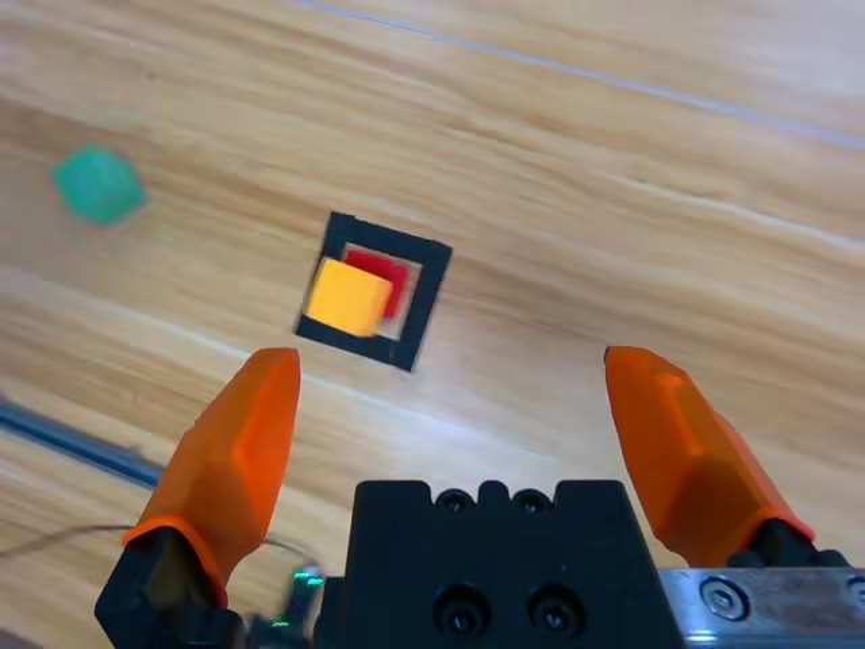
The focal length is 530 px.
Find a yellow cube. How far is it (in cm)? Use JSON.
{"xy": [349, 298], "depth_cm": 33.7}
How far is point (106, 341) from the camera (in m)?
0.445
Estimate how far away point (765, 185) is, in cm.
37.7
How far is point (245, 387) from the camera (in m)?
0.118
